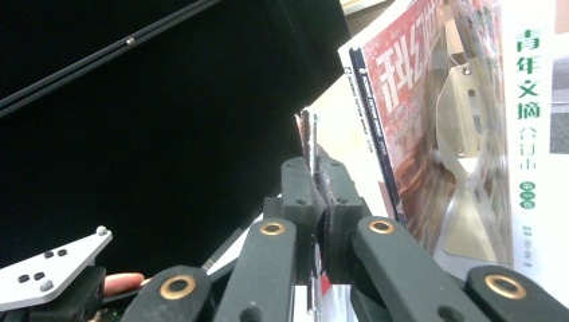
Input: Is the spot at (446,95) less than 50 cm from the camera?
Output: yes
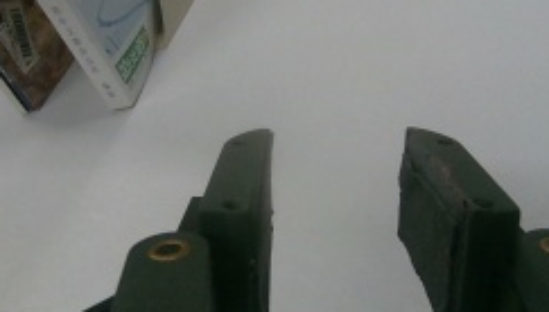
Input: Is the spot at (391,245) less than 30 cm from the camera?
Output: yes
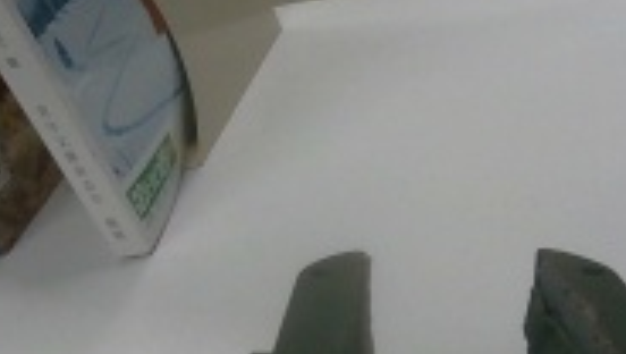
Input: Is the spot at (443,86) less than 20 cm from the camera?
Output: no
